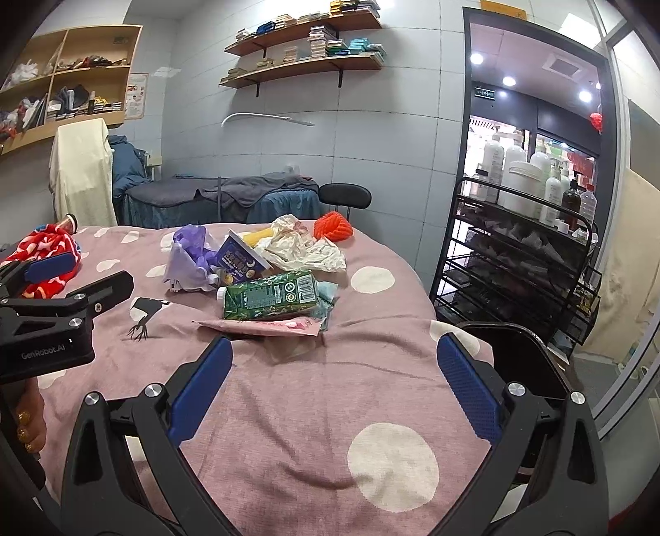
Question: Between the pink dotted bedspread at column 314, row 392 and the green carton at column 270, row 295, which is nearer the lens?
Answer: the pink dotted bedspread

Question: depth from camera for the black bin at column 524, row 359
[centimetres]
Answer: 36.0cm

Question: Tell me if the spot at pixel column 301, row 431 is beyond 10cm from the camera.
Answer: yep

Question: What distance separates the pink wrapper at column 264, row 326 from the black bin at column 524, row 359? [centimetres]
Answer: 46.5cm

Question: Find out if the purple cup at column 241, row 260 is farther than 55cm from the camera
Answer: nope

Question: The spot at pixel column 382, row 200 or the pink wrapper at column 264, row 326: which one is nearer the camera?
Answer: the pink wrapper at column 264, row 326

